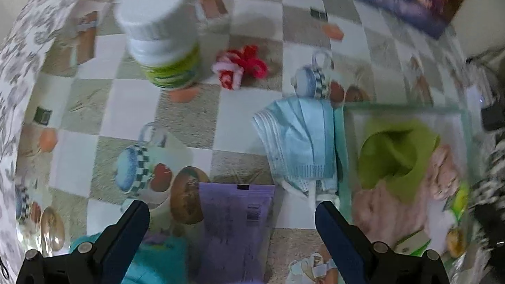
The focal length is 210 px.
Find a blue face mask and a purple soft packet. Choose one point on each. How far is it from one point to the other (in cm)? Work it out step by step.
Blue face mask: pixel (294, 128), depth: about 18.2 cm
Purple soft packet: pixel (236, 211), depth: about 16.5 cm
Gap across the image: about 8.5 cm
Depth gap = 18.2 - 16.5 = 1.7 cm
Distance = sqrt(gap across the image^2 + depth gap^2) = sqrt(8.5^2 + 1.7^2) = 8.7 cm
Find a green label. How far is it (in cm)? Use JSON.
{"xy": [176, 75], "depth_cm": 17.0}
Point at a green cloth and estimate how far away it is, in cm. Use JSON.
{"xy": [395, 153], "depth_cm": 16.0}
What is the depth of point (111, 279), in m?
0.062
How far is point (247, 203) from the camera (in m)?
0.167
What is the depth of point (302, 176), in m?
0.177
